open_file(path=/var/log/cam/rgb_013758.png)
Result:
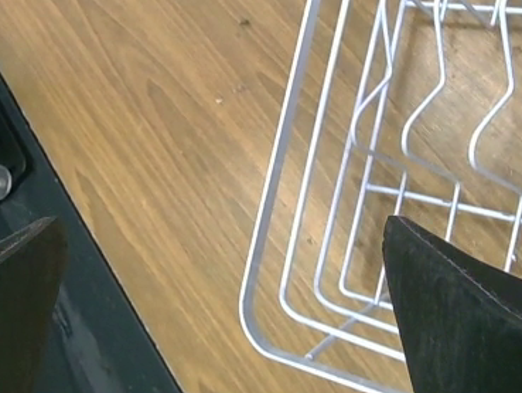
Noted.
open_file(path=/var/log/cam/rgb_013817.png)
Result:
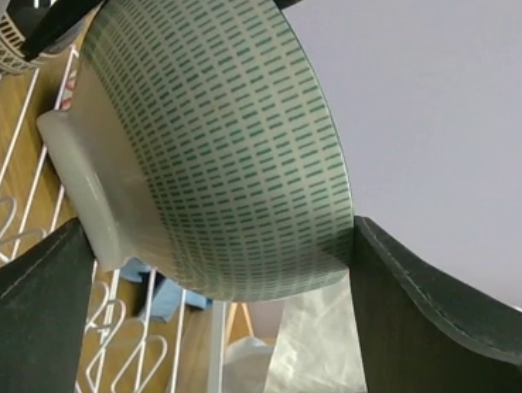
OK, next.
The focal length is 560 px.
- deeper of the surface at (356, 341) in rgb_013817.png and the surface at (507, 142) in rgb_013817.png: The surface at (507, 142) in rgb_013817.png
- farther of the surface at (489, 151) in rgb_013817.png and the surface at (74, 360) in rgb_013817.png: The surface at (489, 151) in rgb_013817.png
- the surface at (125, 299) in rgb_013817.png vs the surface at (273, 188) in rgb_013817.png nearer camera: The surface at (273, 188) in rgb_013817.png
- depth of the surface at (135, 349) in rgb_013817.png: 51.6 centimetres
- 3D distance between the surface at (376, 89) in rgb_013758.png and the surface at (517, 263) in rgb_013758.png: 12.4 centimetres
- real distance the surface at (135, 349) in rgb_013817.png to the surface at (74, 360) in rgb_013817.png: 41.1 centimetres
